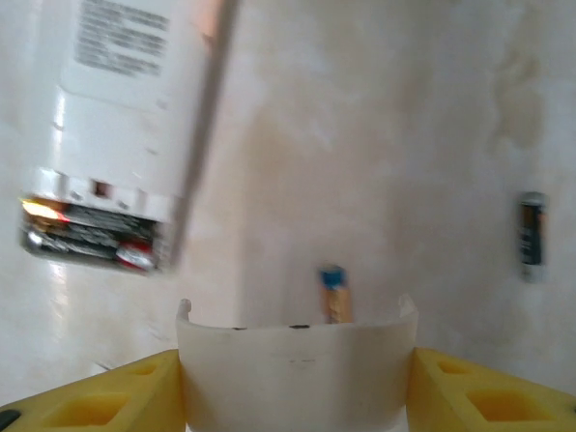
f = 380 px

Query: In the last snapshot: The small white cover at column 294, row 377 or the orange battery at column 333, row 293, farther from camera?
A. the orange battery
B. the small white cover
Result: A. the orange battery
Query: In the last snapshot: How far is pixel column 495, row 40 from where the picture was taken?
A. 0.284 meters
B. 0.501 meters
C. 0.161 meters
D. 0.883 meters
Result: C. 0.161 meters
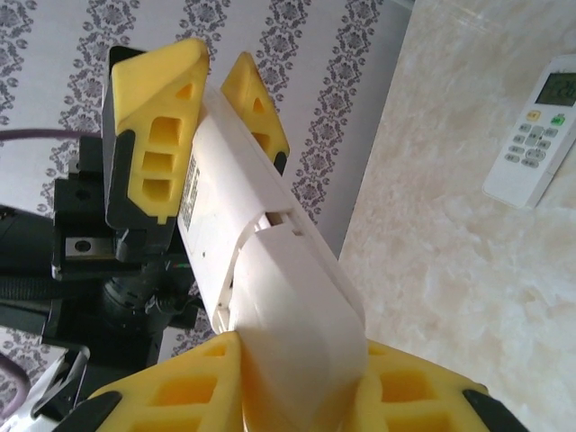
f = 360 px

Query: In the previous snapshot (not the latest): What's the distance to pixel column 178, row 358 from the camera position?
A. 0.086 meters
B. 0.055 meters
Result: A. 0.086 meters
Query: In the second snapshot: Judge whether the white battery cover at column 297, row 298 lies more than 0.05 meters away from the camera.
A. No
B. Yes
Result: B. Yes
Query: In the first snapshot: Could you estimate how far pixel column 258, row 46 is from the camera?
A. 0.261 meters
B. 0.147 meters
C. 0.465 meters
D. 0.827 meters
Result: B. 0.147 meters
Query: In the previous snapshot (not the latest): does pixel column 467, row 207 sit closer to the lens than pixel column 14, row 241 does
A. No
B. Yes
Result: A. No
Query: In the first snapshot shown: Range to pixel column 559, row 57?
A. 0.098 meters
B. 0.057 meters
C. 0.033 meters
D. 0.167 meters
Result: D. 0.167 meters
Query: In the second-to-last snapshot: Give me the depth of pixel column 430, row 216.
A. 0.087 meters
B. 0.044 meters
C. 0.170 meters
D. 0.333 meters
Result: C. 0.170 meters
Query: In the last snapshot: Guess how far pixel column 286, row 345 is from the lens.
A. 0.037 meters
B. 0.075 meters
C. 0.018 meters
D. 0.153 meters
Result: B. 0.075 meters
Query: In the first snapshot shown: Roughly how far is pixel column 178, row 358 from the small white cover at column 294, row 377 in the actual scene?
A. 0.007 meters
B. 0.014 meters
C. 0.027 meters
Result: C. 0.027 meters
